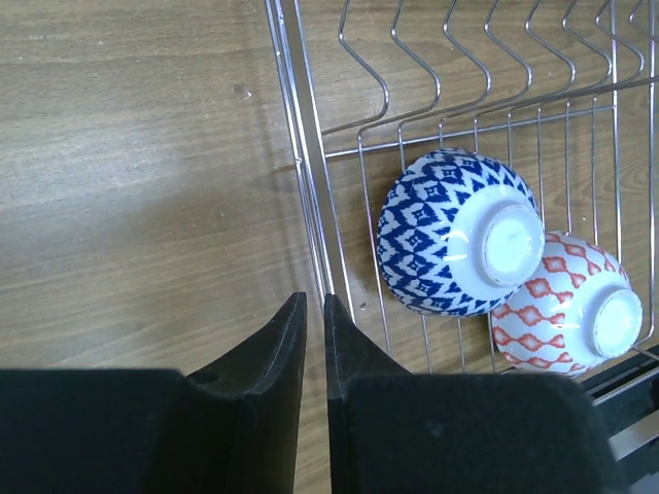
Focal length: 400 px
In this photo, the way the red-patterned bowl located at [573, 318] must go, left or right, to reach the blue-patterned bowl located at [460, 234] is left.
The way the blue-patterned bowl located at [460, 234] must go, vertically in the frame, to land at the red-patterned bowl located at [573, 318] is down.
